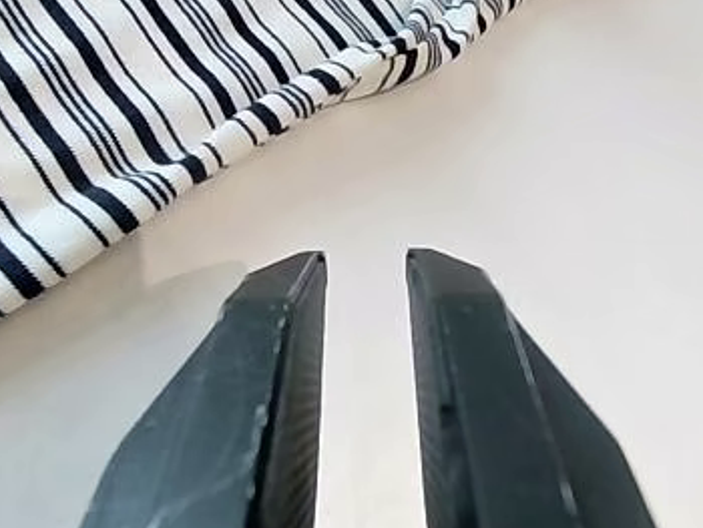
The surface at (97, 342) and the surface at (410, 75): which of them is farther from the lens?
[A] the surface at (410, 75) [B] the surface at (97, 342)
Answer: A
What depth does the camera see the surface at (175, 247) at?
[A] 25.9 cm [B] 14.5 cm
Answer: B
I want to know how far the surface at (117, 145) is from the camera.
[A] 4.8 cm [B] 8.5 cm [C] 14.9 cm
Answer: C
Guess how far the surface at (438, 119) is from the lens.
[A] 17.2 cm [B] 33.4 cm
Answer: A
